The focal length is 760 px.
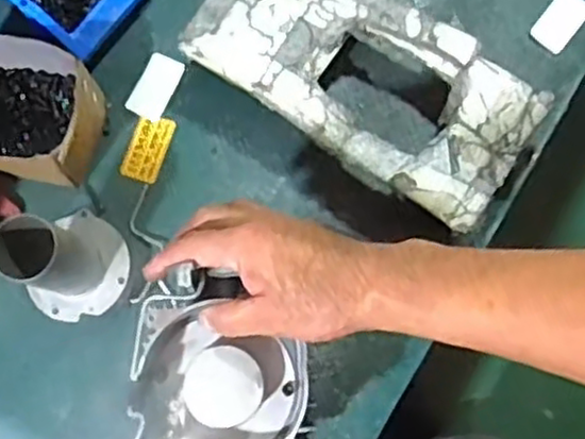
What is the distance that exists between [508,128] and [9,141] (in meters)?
0.47

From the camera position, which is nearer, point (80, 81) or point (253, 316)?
point (253, 316)

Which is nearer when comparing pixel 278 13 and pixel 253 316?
pixel 253 316

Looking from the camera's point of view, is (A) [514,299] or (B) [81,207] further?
(B) [81,207]

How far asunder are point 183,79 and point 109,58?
8.0 centimetres

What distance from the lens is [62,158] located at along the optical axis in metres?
0.64

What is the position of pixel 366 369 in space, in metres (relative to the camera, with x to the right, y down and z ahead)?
(0.067, 0.137, 0.696)

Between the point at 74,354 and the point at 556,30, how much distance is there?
554 millimetres

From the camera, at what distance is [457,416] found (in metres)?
1.36

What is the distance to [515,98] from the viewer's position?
67.1cm

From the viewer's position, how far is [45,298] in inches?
26.86

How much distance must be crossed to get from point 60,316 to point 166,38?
0.29 metres

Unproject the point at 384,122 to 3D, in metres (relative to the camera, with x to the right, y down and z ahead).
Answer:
(0.089, -0.094, 0.731)

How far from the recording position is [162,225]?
71.1 centimetres

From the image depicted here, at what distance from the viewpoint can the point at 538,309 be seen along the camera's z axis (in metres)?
0.38

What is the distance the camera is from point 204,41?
678 mm

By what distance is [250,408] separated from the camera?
49.8cm

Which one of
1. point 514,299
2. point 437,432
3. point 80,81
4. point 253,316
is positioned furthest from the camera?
point 437,432

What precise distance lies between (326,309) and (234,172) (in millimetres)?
303

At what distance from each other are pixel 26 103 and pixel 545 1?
20.51 inches

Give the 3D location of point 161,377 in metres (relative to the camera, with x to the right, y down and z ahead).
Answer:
(-0.090, 0.108, 0.518)

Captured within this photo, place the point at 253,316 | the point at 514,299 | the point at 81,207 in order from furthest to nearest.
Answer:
the point at 81,207
the point at 253,316
the point at 514,299

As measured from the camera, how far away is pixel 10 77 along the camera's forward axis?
72.4 cm
